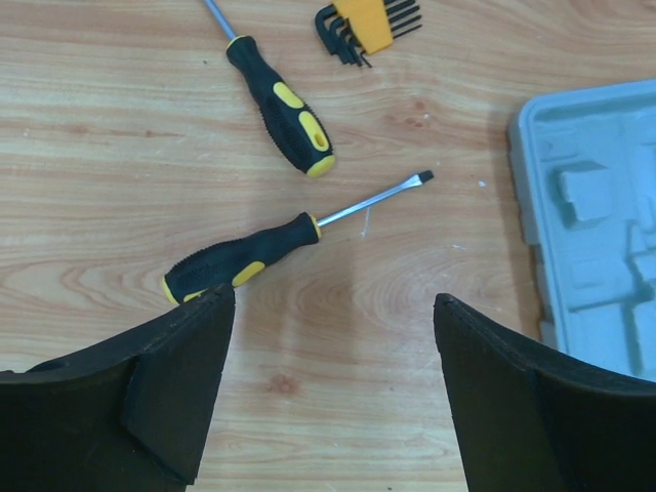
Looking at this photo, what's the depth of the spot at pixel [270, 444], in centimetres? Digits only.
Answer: 22.1
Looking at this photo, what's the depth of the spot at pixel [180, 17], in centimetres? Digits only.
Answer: 22.3
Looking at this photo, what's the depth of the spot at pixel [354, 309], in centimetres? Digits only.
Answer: 22.6
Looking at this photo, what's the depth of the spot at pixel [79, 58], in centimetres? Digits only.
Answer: 21.9
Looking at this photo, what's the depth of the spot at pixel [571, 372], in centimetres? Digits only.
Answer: 7.7
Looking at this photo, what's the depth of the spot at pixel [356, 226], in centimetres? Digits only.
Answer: 22.7
